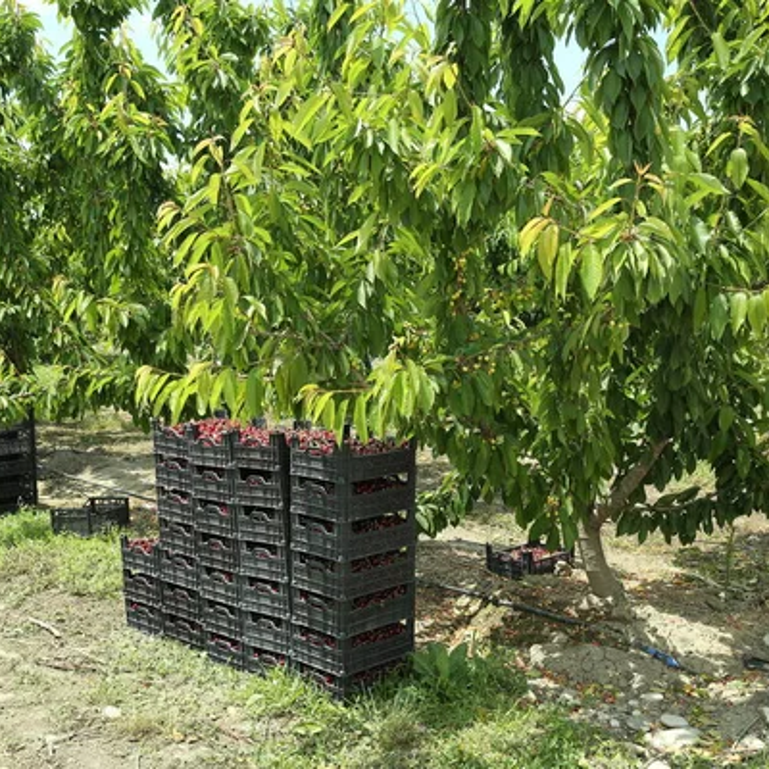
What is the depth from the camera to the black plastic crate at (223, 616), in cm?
509.8
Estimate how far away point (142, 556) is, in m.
5.625
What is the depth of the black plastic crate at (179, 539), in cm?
536.7
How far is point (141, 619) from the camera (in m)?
5.646
